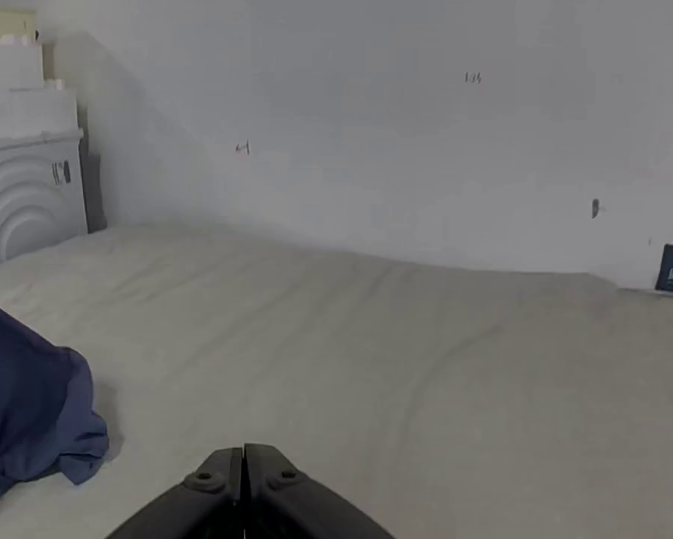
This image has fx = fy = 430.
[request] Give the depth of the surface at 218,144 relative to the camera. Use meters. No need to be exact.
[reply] 1.22m.
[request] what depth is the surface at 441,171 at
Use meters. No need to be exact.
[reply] 1.06m.
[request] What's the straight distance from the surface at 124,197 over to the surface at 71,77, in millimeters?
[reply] 550mm.
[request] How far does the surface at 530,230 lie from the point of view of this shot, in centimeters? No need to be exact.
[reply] 103cm.
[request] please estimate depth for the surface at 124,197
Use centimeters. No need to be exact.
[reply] 140cm.
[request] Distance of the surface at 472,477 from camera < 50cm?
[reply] Yes.
